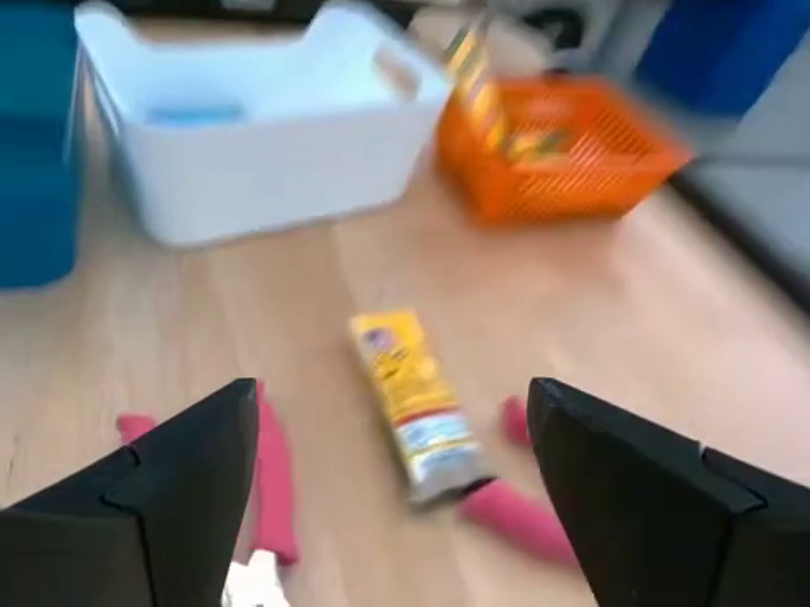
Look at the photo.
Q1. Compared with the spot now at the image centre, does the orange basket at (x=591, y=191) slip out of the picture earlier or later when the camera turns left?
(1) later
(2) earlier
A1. 2

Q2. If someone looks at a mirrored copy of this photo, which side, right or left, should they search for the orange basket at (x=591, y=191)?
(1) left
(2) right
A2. 1

